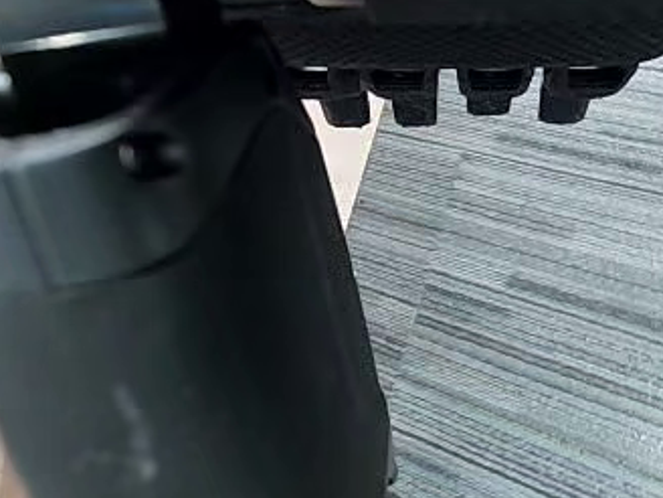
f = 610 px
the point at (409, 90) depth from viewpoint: 108 millimetres
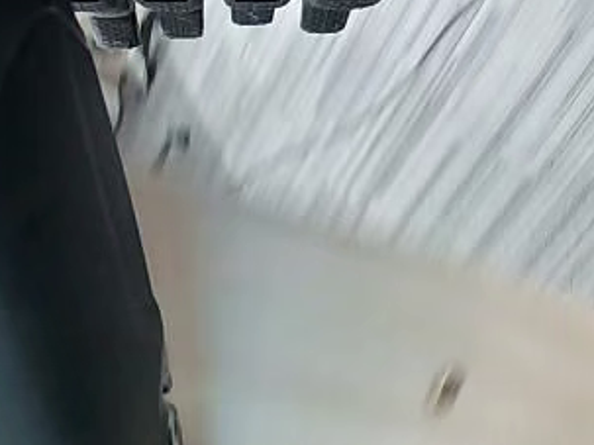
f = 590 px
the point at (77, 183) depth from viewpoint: 65 millimetres
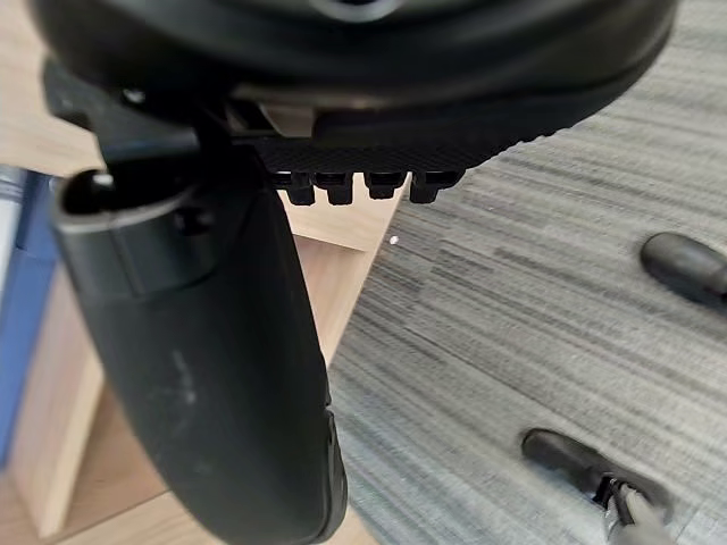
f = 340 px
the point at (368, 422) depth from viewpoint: 689 millimetres
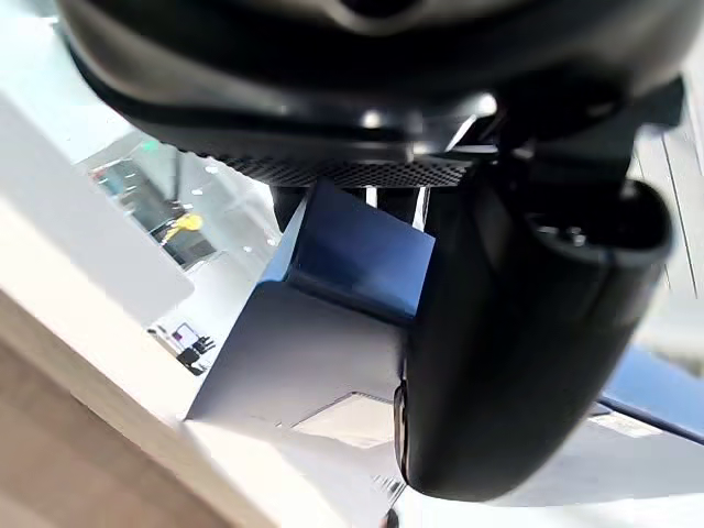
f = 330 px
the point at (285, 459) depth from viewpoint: 156 millimetres
